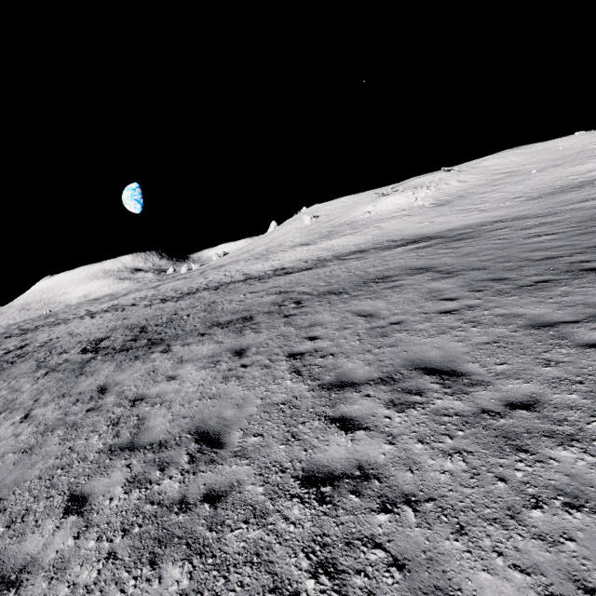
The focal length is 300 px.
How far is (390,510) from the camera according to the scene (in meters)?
2.98

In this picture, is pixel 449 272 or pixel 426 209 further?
pixel 426 209

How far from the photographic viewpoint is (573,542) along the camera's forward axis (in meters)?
2.34

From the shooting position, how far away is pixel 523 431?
11.4ft

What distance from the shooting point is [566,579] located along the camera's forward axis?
214 cm

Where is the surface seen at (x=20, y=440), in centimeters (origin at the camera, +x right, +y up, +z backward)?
(-656, -335, -704)

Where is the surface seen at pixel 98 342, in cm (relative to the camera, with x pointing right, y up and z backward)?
(-1164, -258, -1736)

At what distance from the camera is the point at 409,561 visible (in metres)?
2.51

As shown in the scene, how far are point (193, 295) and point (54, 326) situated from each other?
22.2m

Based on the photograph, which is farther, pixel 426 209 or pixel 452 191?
pixel 452 191

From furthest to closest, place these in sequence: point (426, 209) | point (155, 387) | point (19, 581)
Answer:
point (426, 209)
point (155, 387)
point (19, 581)

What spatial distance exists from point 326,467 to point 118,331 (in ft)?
64.9

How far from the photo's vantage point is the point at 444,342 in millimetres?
6141

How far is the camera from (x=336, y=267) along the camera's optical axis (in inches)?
836

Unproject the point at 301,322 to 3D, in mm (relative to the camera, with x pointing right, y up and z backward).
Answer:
(113, -852, -10289)

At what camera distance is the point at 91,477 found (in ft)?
16.0

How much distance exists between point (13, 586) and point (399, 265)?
1571cm

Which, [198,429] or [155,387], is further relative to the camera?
[155,387]

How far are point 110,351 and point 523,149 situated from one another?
73.0 m

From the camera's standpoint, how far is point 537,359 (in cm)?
472

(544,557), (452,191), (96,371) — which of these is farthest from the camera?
(452,191)

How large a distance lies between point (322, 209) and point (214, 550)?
78947 millimetres

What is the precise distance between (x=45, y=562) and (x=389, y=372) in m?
5.40
